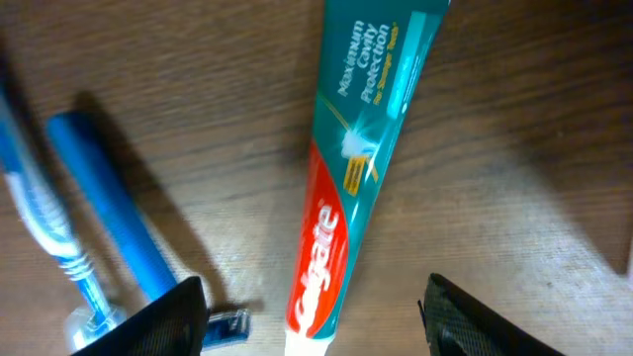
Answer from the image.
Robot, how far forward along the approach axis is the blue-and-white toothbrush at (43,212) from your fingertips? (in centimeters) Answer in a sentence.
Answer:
The along-axis distance from the fingertips to the blue-and-white toothbrush at (43,212) works out to 3.8 cm.
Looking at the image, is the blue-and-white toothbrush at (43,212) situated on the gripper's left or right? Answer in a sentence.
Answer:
To bring the tool in line with the blue-and-white toothbrush at (43,212), nudge it left.
